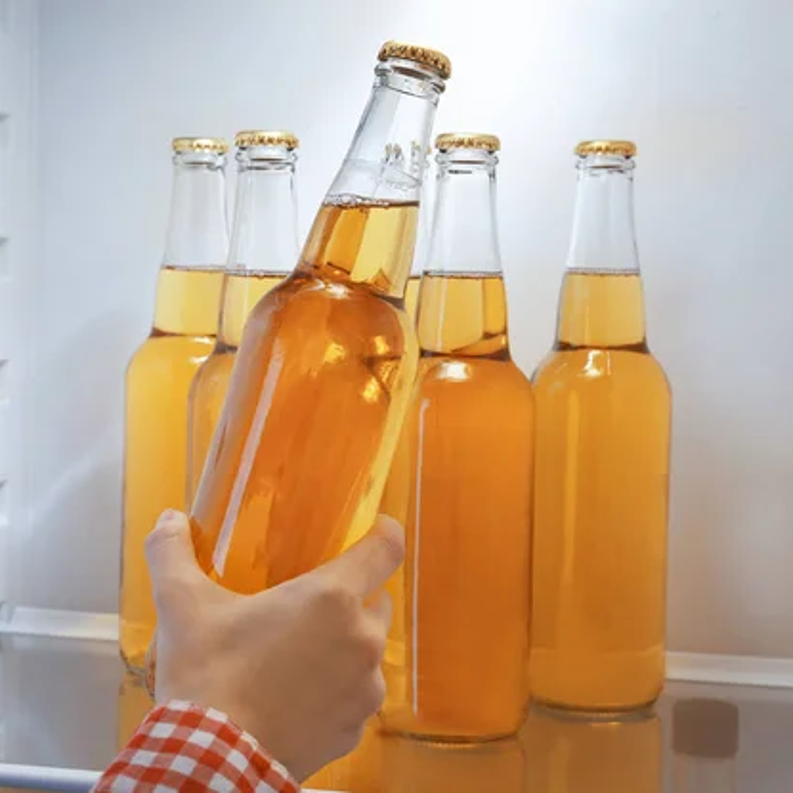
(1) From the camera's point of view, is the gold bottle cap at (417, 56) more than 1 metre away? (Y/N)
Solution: N
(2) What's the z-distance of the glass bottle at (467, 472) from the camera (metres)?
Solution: 1.006 metres
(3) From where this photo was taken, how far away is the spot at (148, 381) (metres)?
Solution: 1.141 metres
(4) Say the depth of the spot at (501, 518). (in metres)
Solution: 1.007 metres
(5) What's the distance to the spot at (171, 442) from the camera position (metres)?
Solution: 1.133 metres
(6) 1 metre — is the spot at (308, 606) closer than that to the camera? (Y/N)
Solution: Y
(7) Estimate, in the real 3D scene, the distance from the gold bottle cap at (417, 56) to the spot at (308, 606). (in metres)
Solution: 0.232 metres
